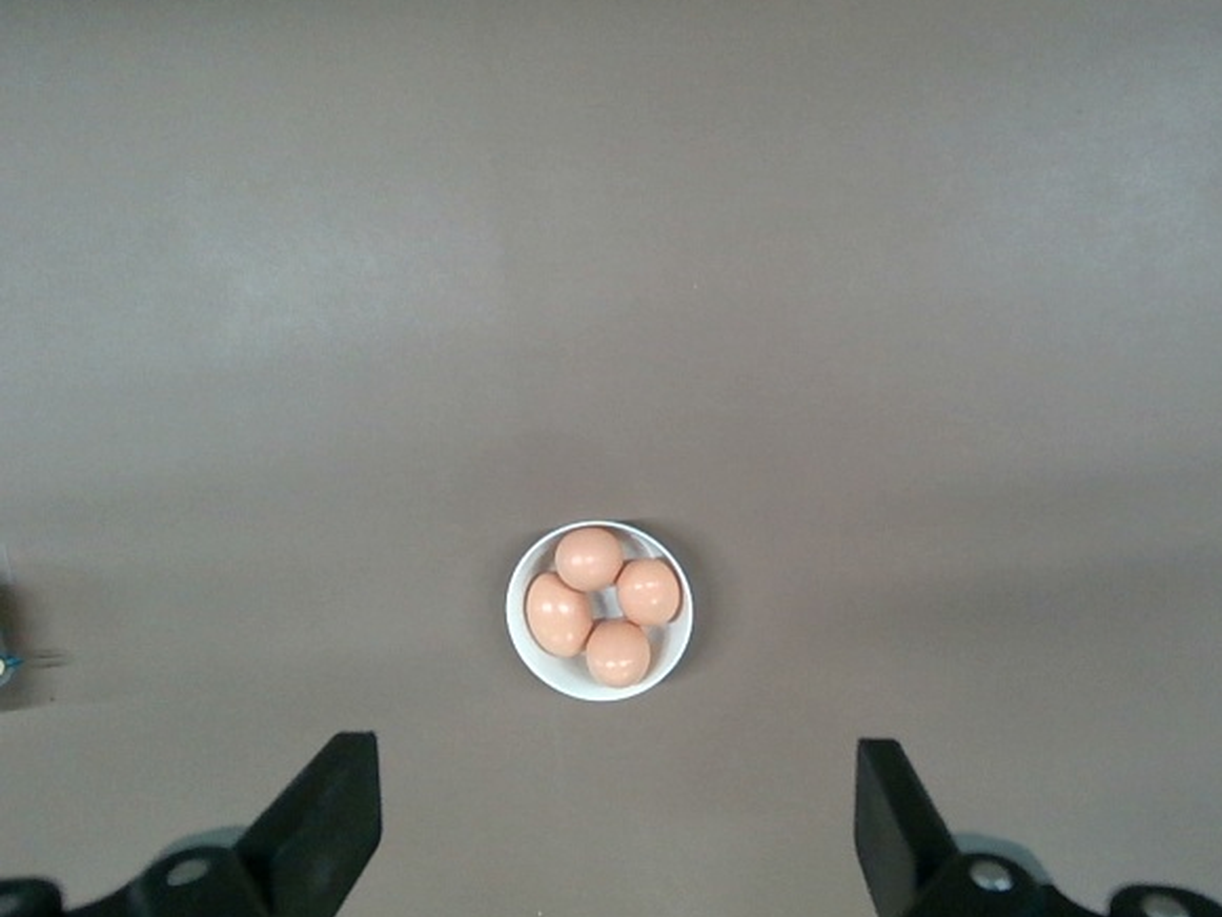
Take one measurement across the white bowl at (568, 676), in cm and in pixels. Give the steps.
True span ≈ 12.1 cm
Edge pixels: (507, 610), (693, 610)
Span in the image = 693 − 507 = 186 px
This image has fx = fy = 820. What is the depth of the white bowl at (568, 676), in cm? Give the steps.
Depth = focal length × true span ÷ span in the image = 820 × 12.1 ÷ 186 = 53.3 cm
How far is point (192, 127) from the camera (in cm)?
52.5
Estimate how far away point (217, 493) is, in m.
0.561
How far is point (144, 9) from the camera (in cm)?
51.6
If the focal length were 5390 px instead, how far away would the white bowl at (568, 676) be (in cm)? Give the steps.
Depth = focal length × true span ÷ span in the image = 5390 × 12.1 ÷ 186 = 350.6 cm
